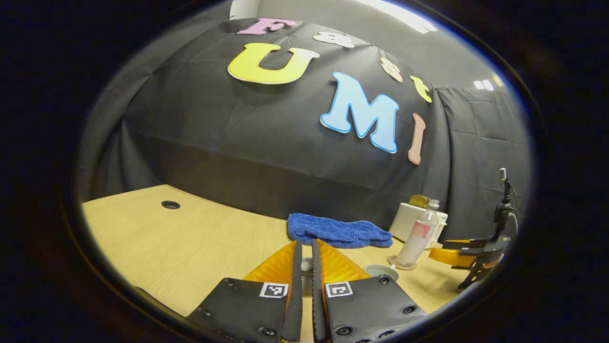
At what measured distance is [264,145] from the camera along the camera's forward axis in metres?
0.479

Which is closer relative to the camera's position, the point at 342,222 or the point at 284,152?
the point at 284,152

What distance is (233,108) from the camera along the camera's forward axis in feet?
1.436

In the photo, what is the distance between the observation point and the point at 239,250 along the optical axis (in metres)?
0.244

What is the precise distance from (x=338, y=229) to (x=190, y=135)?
24.30 inches

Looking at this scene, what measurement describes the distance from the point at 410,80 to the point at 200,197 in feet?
4.548

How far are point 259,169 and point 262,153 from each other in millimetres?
60

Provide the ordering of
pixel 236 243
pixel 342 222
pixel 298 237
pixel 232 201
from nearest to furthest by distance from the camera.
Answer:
pixel 236 243
pixel 298 237
pixel 232 201
pixel 342 222

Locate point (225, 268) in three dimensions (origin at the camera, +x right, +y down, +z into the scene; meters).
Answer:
(-0.125, 0.167, 0.175)

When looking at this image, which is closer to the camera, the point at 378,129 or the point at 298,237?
the point at 298,237

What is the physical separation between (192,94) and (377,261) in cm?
87.5

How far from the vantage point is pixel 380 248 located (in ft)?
1.322

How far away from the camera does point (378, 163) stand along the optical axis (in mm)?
580

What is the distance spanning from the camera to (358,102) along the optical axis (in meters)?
0.548

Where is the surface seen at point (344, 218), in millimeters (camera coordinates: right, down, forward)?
(159, 192, 568)

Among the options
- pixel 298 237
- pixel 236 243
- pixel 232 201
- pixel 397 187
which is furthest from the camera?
pixel 397 187

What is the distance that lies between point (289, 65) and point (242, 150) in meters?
0.429

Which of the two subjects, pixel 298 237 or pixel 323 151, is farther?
pixel 323 151

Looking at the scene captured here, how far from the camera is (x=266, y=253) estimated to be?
0.268 metres

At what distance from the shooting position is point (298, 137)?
1.648 feet

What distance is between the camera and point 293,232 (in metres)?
0.371

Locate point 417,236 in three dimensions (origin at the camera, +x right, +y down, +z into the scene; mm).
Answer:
(274, 167, 266)

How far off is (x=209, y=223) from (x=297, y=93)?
1.819 feet
